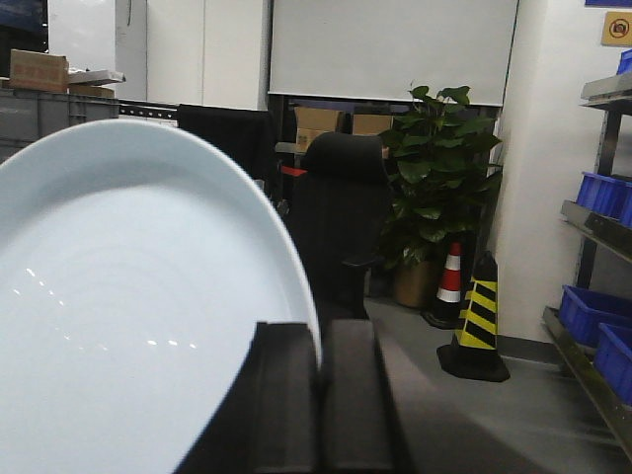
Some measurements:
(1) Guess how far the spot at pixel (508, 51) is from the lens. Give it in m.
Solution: 2.876 m
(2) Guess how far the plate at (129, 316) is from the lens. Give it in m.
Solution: 0.168 m
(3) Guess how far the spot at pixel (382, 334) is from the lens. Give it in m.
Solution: 0.107 m
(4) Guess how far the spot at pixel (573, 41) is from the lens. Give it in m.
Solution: 2.224 m
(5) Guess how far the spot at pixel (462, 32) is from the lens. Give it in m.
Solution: 2.929 m
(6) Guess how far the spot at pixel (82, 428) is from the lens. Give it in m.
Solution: 0.163 m
